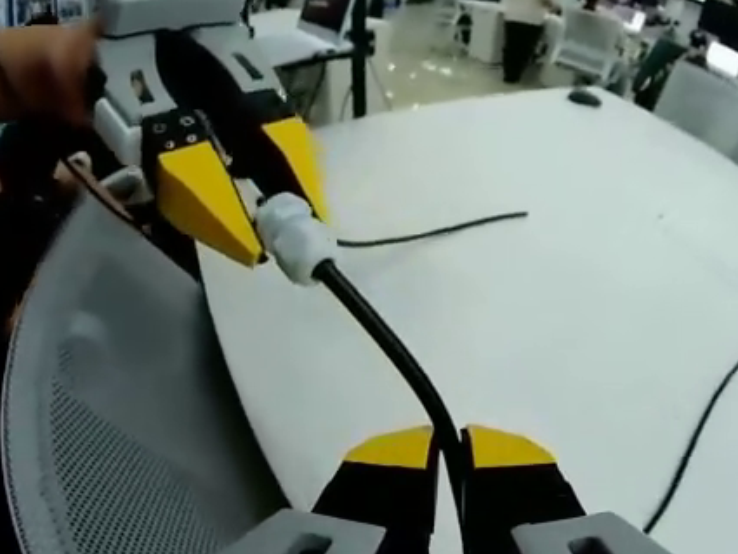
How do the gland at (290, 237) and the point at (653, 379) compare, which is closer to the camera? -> The gland at (290, 237), I think.
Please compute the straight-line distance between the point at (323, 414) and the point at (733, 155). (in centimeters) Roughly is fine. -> I'd say 122 cm.
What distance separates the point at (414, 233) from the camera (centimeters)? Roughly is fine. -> The camera is 43 cm from the point at (414, 233).
